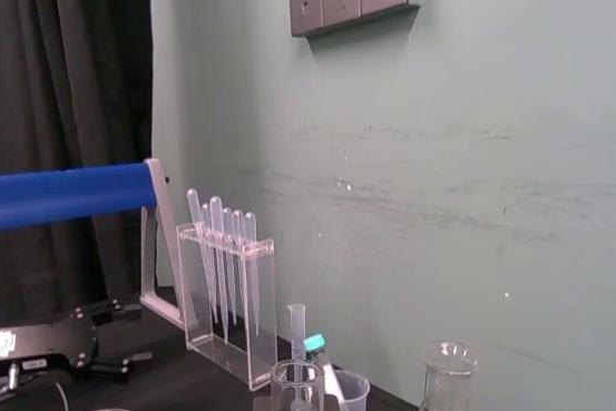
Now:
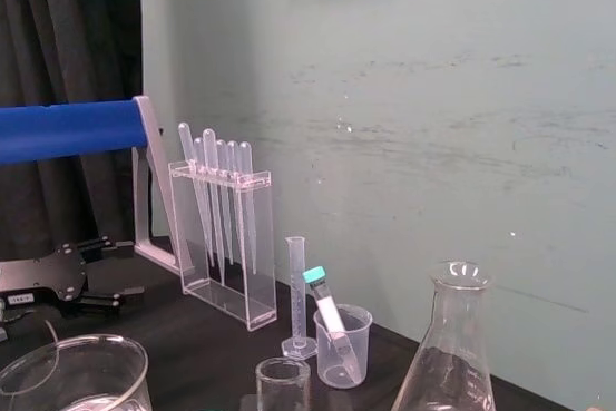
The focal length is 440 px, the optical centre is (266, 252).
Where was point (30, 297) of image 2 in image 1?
[43, 363]
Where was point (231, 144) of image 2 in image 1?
[236, 213]
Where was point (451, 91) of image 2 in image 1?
[445, 158]
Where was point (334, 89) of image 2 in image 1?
[334, 149]
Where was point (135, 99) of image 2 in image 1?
[146, 162]
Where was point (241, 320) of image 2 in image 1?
[243, 380]
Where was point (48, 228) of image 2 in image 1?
[55, 274]
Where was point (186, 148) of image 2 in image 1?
[193, 212]
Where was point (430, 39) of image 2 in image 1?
[424, 109]
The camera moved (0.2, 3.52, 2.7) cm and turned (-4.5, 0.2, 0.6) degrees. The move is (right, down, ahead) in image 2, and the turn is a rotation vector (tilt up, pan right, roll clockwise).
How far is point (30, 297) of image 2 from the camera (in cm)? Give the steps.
Same point in image 1: (43, 363)
Lens distortion: small
Without the rotation = (43, 363) rotated by (4.5, -0.2, -0.6) degrees = (46, 329)
Shift in y = 329 - 297 = 32 px
Pixels from centre = 329 - 252 = 77 px
Depth = (focal length × move down - pixels from centre × move ahead) / shift = (440 × 3.52 - 77 × 2.7) / 32 = (1548.8 - 207.9) / 32 = 1340.9 / 32 = 41.9 cm
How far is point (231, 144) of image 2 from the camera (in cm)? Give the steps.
Same point in image 1: (236, 213)
Lens distortion: small
Without the rotation = (236, 213) rotated by (4.5, -0.2, -0.6) degrees = (234, 178)
Shift in y = 178 - 144 = 34 px
Pixels from centre = 178 - 252 = -74 px
Depth = (focal length × move down - pixels from centre × move ahead) / shift = (440 × 3.52 - (-74) × 2.7) / 34 = (1548.8 - (-199.8)) / 34 = 1748.6 / 34 = 51.4 cm
